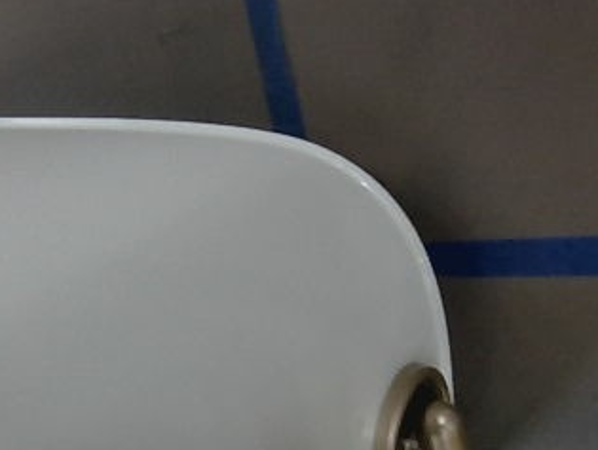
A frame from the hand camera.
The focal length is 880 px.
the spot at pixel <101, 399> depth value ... 5 inches
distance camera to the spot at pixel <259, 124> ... 10 inches
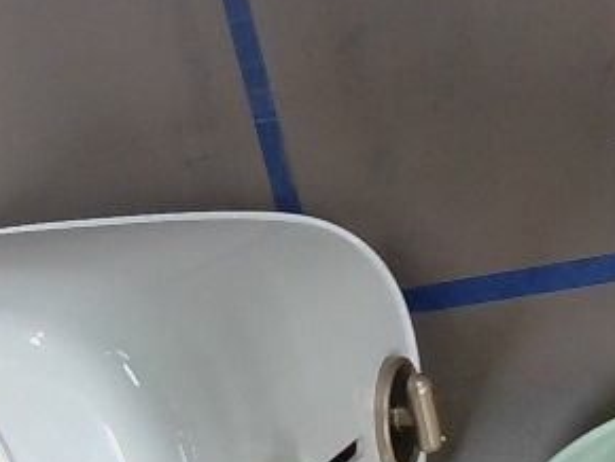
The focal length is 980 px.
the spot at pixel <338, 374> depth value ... 11 inches
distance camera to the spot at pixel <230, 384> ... 9 inches
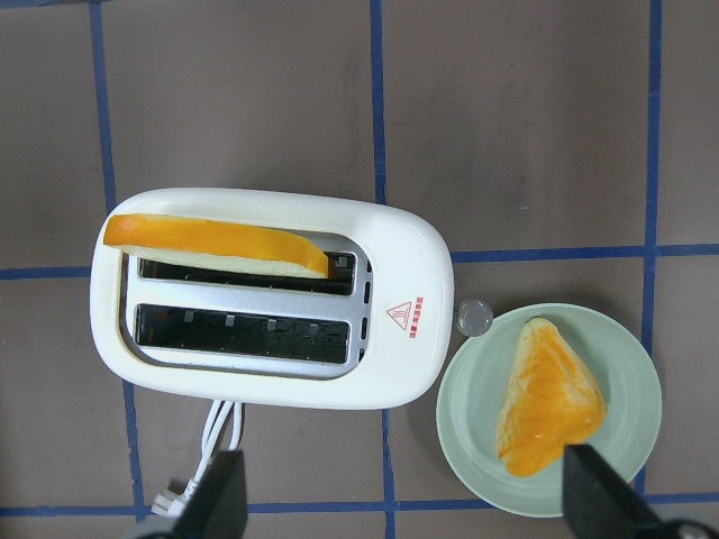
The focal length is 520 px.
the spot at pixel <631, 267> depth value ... 19 inches
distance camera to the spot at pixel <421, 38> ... 18 inches
